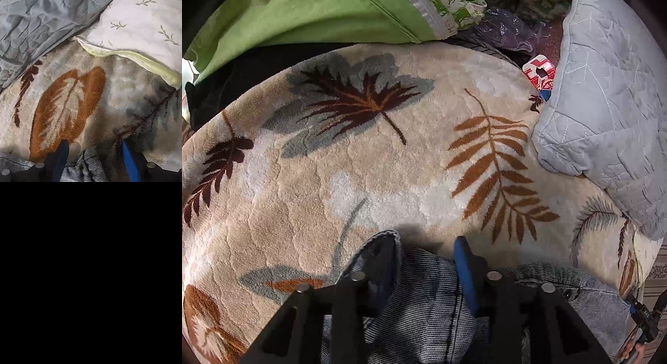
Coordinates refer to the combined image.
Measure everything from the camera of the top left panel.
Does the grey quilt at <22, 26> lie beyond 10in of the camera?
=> No.
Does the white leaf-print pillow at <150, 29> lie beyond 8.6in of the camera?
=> No.
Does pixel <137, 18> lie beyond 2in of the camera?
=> Yes.
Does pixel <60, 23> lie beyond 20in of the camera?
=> No.
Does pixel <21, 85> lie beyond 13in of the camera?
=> No.
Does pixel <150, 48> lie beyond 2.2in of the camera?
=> Yes.
